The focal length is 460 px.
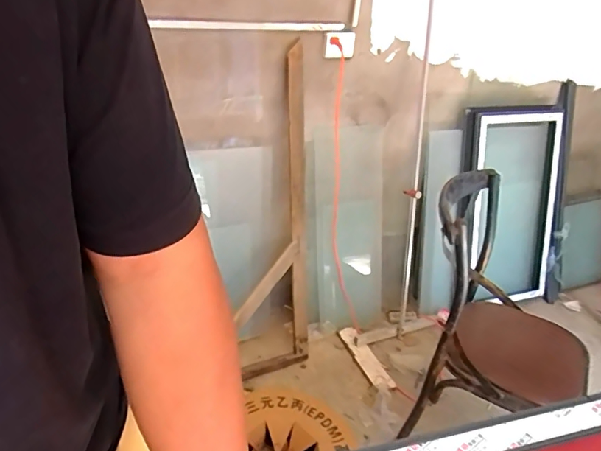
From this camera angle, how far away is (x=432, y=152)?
6.195 ft

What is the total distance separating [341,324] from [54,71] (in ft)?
6.002

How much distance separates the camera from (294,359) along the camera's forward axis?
70.63 inches

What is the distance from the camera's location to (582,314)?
7.213ft

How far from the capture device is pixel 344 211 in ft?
6.913

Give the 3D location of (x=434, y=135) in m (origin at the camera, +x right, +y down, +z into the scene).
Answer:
(0.534, -0.359, 1.884)

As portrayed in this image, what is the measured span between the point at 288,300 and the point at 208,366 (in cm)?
170.2

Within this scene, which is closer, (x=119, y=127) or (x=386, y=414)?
(x=119, y=127)

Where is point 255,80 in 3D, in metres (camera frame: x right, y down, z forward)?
(-0.162, -0.513, 1.627)

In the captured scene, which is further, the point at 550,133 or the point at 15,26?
the point at 550,133

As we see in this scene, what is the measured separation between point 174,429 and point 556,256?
7.474 ft

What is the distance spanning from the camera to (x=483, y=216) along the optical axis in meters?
1.460

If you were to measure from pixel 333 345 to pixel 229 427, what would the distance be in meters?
1.587

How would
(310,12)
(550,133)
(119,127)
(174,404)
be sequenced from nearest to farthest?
(119,127), (174,404), (310,12), (550,133)

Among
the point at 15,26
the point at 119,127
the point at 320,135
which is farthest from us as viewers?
the point at 320,135

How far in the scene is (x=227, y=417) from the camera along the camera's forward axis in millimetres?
342

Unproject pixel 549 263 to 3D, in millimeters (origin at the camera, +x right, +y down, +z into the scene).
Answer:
(1153, 177, 2216)

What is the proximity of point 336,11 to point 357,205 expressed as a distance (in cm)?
80.1

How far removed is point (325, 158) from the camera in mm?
1767

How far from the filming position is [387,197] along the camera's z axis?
1.977m

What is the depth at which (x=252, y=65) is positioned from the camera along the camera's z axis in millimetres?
1613

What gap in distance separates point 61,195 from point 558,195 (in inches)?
93.26
